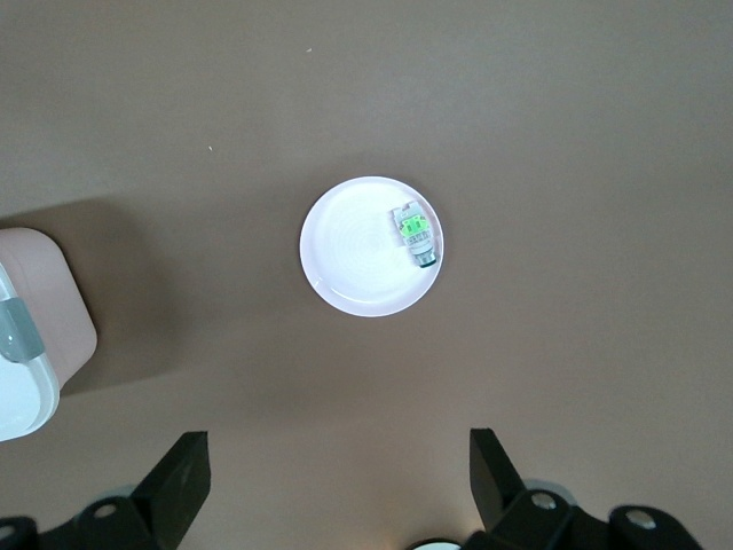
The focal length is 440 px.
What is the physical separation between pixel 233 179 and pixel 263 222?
0.066 m

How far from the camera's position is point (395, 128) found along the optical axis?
54.6 cm

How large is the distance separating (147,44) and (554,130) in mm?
500

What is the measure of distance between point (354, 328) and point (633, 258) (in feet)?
1.294

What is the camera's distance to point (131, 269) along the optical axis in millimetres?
586

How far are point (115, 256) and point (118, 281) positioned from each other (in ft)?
0.114

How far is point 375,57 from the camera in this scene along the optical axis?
0.522 metres

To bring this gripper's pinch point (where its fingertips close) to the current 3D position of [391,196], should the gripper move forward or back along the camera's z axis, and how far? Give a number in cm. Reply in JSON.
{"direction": "forward", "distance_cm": 40.1}

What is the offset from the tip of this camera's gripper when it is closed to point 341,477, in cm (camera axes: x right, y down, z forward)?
(-3.1, 25.3, 52.4)

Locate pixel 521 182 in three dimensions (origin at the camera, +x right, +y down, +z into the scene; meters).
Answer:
(0.196, -0.121, 0.568)

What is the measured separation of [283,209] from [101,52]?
274 mm

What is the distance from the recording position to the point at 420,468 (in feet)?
2.253

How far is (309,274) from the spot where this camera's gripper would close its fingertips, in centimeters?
42.3

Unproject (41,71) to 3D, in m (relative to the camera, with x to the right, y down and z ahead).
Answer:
(-0.385, -0.241, 0.517)

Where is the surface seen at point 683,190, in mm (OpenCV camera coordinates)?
(412, -113, 576)

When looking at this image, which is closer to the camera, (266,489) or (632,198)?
(632,198)

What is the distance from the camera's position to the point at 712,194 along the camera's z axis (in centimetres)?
57.8

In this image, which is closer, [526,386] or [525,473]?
[526,386]

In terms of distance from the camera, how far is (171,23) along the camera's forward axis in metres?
0.506

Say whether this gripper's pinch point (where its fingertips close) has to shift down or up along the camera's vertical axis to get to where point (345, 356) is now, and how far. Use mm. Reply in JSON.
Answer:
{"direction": "down", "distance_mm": 54}

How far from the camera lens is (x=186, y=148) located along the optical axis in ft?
1.788

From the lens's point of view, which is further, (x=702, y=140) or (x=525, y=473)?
(x=525, y=473)

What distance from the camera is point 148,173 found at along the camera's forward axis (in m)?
0.552

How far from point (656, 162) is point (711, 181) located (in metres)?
0.082

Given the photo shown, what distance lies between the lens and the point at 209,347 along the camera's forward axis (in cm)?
62.1

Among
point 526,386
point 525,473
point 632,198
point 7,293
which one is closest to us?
point 7,293

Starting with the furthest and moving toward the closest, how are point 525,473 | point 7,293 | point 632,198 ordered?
1. point 525,473
2. point 632,198
3. point 7,293
